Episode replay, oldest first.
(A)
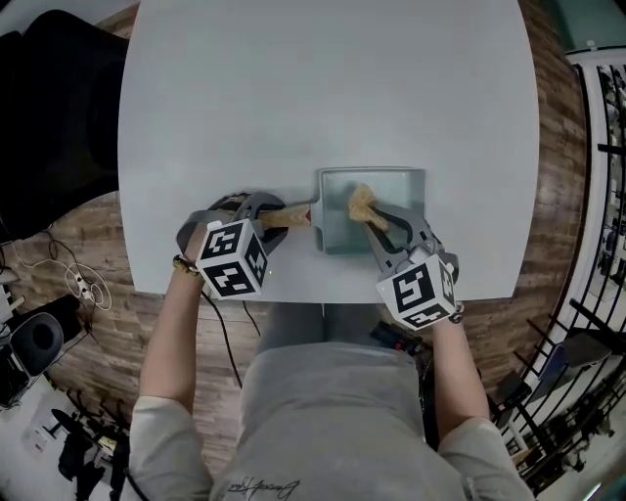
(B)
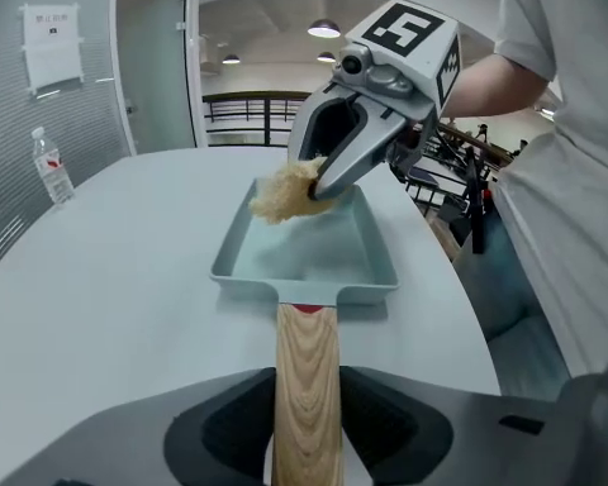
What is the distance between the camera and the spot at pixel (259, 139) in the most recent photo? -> It's roughly 209.5 cm from the lens.
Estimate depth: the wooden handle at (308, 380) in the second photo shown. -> That's 8.3 cm.
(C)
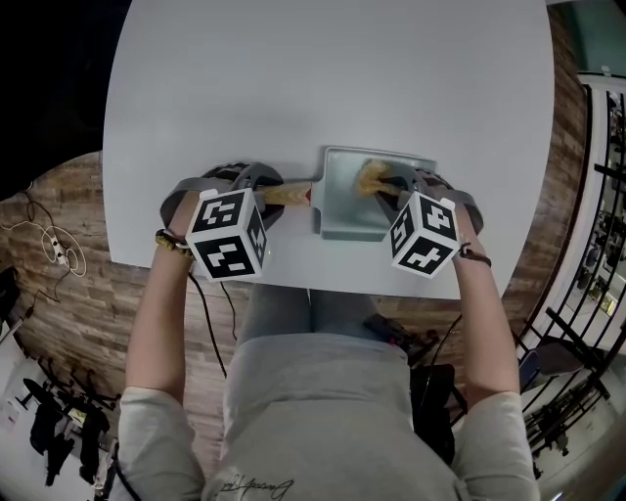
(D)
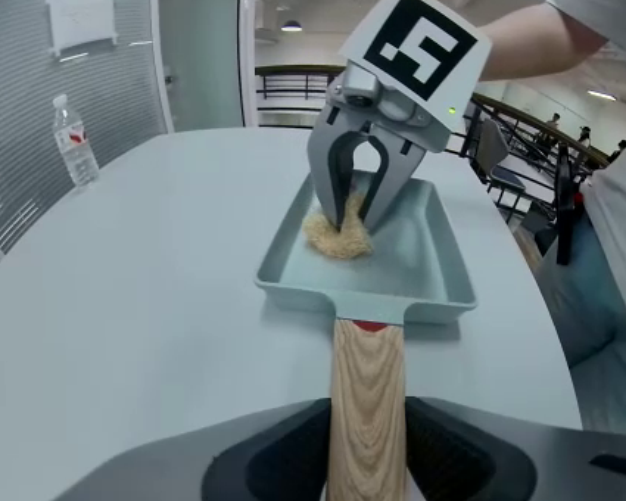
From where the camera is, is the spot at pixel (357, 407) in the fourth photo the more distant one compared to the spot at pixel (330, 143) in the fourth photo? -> Nope.
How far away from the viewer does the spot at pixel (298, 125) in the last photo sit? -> The spot at pixel (298, 125) in the last photo sits about 222.5 cm away.
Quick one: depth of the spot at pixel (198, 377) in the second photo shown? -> 11.1 cm, roughly.
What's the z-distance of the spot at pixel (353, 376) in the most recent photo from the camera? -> I'd estimate 9.3 cm.
